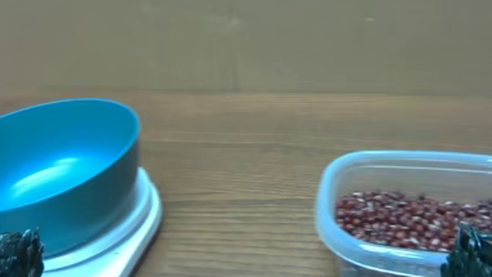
To come in line with the gripper, the scale at [86, 275] has to travel across the image to the right.
Gripper direction (vertical, image) to get closer to the scale at [86, 275]: down.
Sliding the bowl at [35, 171] over to the scale at [86, 275] would move it in the image in this vertical direction: down.
Centring the bowl at [35, 171] horizontally in the photo means moving it to the right.
